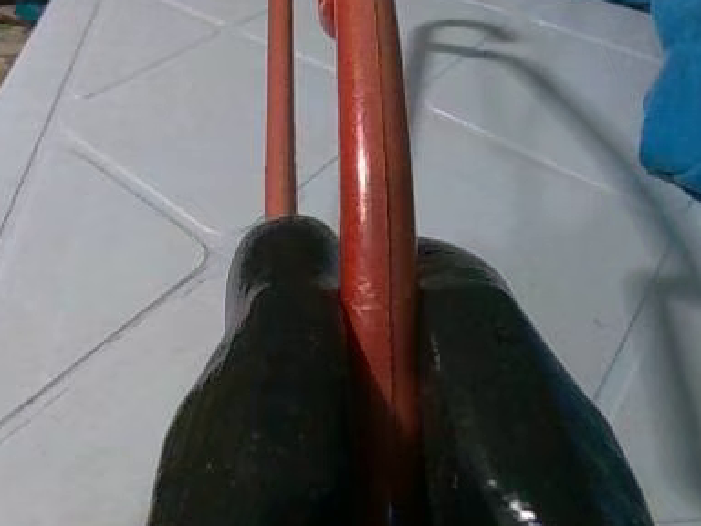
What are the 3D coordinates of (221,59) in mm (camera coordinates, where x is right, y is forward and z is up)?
(-57, 324, 91)

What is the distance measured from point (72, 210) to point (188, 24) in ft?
0.52

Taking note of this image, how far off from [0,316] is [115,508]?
0.07m

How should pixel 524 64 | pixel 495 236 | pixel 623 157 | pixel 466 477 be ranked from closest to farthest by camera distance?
pixel 466 477 < pixel 495 236 < pixel 623 157 < pixel 524 64

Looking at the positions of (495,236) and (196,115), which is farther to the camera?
(196,115)

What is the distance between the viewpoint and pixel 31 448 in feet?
0.54

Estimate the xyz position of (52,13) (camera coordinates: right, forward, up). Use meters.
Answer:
(-0.154, 0.370, 0.129)

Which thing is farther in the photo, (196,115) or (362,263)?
(196,115)

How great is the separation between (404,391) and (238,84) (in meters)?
0.26

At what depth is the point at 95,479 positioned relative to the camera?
158 mm

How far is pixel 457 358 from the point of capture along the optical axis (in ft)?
0.22

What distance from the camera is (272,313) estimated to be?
69 millimetres

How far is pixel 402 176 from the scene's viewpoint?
3.19 inches

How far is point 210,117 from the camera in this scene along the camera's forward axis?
0.28m

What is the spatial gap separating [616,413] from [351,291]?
123 millimetres

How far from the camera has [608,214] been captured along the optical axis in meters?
0.24

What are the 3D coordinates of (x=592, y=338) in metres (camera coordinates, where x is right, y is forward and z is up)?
(0.062, 0.196, -0.019)

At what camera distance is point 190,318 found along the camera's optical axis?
0.647ft

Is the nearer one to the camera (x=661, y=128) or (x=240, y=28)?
(x=661, y=128)

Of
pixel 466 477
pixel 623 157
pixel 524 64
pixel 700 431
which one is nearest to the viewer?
pixel 466 477

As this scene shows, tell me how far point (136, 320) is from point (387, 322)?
13.8 centimetres

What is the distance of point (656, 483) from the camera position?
162mm
